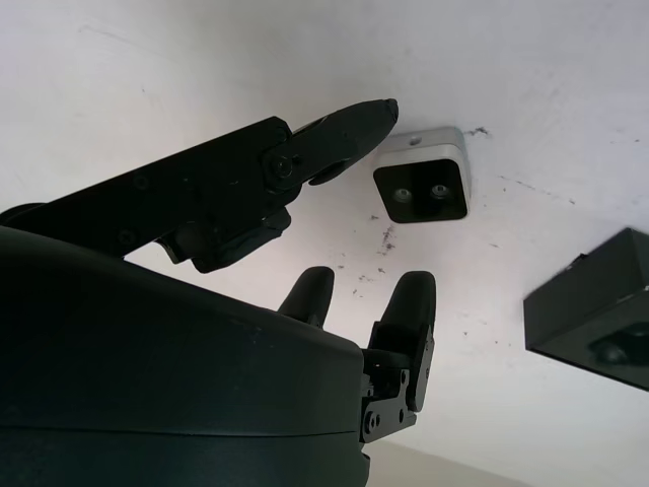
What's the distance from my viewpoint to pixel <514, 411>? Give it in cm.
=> 42.9 centimeters.
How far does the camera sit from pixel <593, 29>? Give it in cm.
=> 13.9 centimeters.
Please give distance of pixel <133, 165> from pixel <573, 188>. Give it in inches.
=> 10.1 inches.
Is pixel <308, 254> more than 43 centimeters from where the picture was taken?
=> No.
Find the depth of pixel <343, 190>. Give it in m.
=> 0.230 meters.
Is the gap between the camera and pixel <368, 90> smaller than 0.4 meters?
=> Yes.
